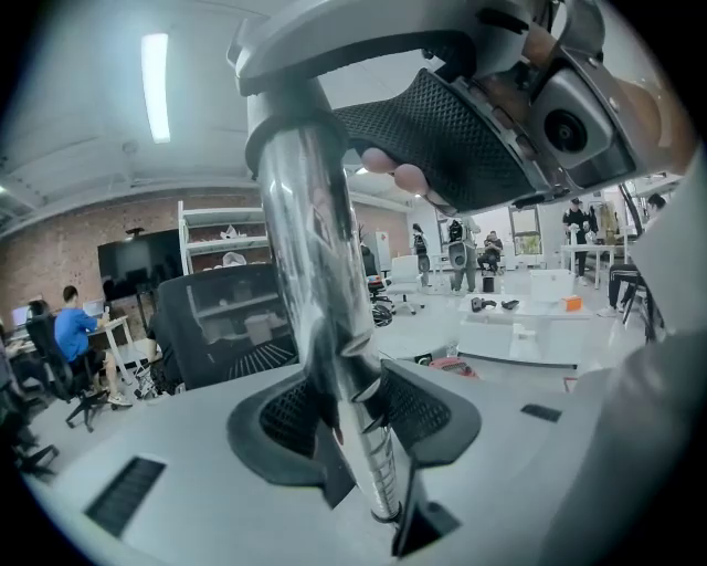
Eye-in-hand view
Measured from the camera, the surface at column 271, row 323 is 0.664 meters away.
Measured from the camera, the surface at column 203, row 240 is 2.200 meters away.
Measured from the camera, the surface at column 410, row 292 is 2.545 meters away.
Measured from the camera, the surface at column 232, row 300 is 0.589 meters away.
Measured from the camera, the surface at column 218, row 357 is 0.467 meters away.
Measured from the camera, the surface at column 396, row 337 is 1.945 meters away.
